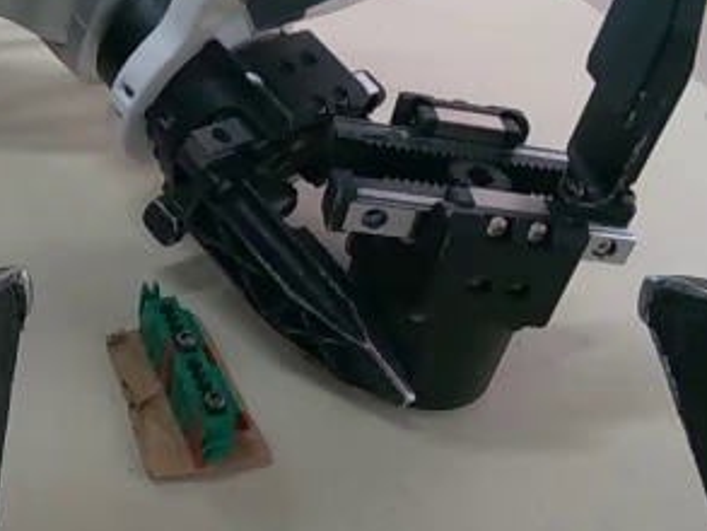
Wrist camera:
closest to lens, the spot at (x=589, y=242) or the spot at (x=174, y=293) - the spot at (x=589, y=242)
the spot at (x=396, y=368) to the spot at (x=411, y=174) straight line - 5.1 cm
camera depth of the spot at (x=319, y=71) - 26.8 cm
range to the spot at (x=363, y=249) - 24.9 cm
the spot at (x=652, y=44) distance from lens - 21.4 cm
